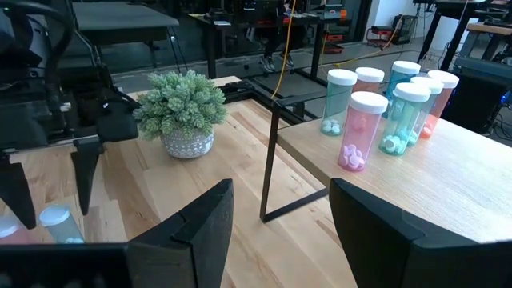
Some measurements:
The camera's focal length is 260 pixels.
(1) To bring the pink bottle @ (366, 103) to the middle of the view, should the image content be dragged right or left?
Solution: left
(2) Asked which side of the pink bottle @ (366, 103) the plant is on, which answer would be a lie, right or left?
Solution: right
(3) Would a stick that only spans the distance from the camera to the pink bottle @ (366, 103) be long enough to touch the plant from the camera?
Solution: no
